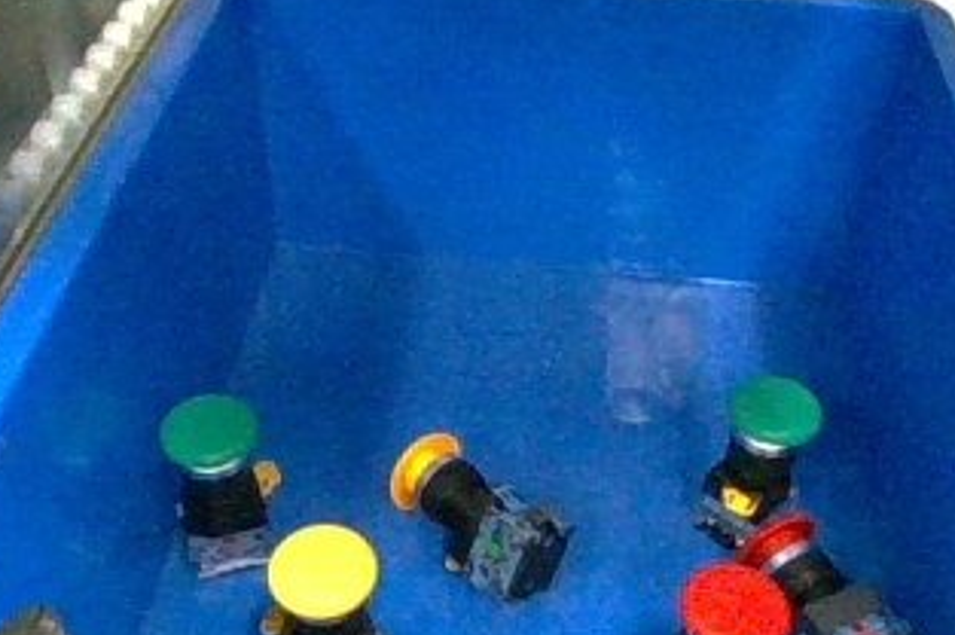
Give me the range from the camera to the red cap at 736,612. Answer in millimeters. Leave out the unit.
421

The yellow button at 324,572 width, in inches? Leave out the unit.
1.5

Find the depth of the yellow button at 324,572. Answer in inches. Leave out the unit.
17.2

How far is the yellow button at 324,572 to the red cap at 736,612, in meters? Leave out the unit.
0.145

